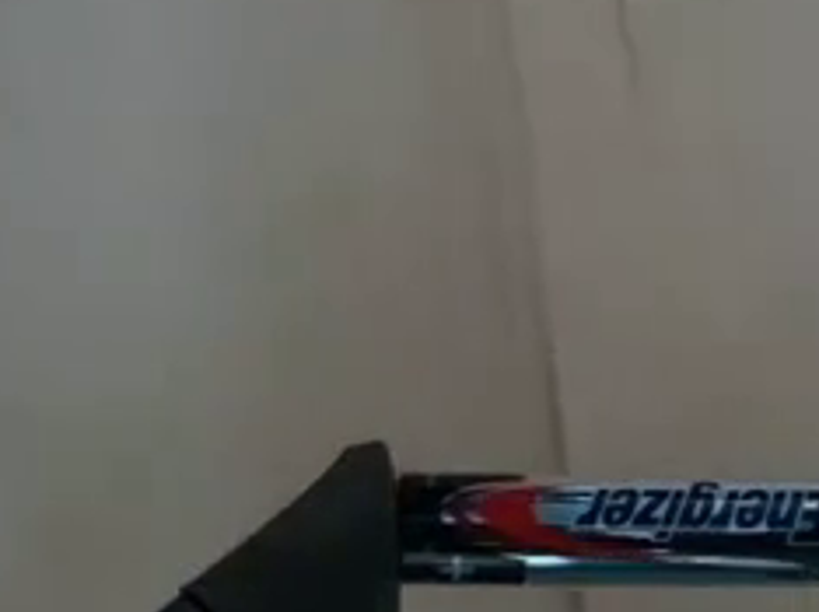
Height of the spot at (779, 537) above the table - 2 in.
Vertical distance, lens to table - 6 in.
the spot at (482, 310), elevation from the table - 0 in.
